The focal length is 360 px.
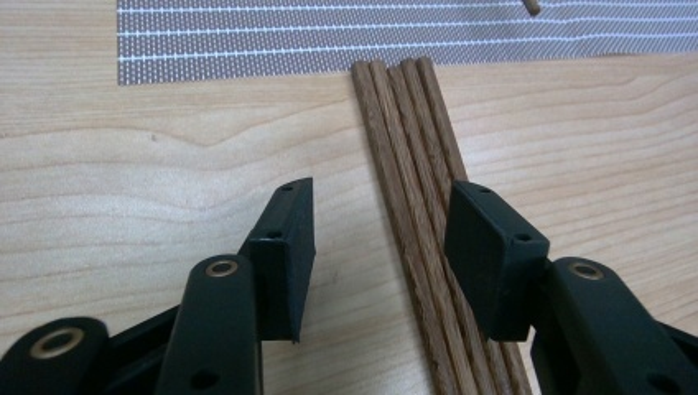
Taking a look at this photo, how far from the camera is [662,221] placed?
15.8 centimetres

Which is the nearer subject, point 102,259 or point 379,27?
point 102,259

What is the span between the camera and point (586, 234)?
14.8cm

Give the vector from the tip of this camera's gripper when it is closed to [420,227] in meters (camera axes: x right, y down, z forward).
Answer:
(0.016, 0.003, 0.016)

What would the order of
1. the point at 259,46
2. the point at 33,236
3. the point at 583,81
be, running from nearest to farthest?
the point at 33,236 < the point at 259,46 < the point at 583,81

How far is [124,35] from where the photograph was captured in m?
0.14

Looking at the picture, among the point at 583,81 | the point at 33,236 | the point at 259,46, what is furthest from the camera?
the point at 583,81

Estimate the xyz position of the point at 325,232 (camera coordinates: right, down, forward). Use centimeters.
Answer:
(-0.9, 1.2, 12.7)

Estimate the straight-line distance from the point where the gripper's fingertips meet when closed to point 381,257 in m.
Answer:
0.02

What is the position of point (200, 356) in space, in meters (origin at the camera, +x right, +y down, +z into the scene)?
(-0.022, 0.023, 0.051)

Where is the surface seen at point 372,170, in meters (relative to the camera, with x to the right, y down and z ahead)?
(0.009, -0.011, 0.139)

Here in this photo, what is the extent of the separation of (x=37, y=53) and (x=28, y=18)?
0.68 inches

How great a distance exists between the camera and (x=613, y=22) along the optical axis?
0.21 m

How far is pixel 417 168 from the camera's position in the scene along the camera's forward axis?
0.456 ft

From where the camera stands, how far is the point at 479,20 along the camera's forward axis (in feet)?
0.61

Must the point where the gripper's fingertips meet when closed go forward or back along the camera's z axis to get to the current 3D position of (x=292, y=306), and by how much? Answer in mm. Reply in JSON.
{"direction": "back", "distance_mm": 35}

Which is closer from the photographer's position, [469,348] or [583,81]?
[469,348]

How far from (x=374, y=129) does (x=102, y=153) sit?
0.10 meters

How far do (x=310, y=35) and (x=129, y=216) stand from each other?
0.10 meters

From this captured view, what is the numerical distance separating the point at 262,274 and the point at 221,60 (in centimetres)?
10.6

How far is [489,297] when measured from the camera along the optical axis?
0.261ft

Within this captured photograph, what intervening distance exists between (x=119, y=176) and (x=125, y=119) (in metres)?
0.02

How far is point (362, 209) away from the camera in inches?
5.22

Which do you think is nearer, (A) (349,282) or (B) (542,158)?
(A) (349,282)

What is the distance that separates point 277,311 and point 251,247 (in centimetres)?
1.6

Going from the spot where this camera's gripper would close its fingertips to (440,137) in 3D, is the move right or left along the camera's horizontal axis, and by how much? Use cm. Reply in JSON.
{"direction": "right", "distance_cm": 2.8}

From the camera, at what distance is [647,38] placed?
20.7 centimetres
